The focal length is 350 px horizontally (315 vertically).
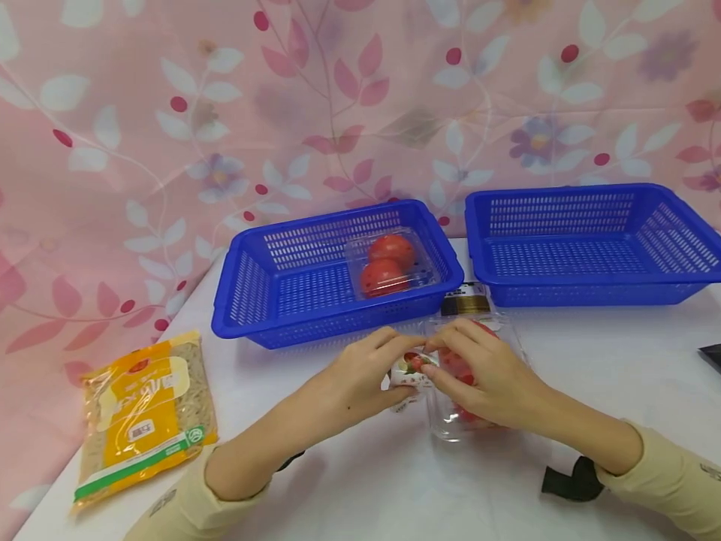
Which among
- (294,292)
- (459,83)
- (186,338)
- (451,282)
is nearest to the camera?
(451,282)

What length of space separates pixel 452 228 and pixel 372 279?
26.9cm

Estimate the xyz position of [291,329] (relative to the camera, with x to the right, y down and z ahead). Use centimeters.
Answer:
(-9.4, 9.1, 50.3)

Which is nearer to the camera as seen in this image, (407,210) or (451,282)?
(451,282)

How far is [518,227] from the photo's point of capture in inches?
25.58

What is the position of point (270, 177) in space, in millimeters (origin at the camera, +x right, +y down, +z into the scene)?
(-167, -192, 686)

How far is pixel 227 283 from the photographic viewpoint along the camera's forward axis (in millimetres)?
547

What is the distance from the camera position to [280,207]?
0.735 meters

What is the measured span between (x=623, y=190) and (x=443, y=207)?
12.71 inches

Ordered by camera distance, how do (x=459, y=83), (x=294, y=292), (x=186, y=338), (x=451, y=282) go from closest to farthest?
1. (x=451, y=282)
2. (x=459, y=83)
3. (x=186, y=338)
4. (x=294, y=292)

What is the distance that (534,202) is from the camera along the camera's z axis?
1.998 feet

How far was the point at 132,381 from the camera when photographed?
0.532m

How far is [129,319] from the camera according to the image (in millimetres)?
597

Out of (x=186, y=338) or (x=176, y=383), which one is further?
(x=186, y=338)

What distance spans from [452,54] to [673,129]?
1.251ft

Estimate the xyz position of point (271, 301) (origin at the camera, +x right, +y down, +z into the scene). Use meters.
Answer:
(-0.154, 0.061, 0.639)

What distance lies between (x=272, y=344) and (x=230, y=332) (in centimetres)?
8.3

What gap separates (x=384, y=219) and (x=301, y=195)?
173mm

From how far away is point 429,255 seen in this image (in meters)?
0.568

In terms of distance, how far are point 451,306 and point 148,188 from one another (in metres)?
0.498

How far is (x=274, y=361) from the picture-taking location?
55.8 centimetres

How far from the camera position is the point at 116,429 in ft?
1.566

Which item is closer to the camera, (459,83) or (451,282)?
(451,282)
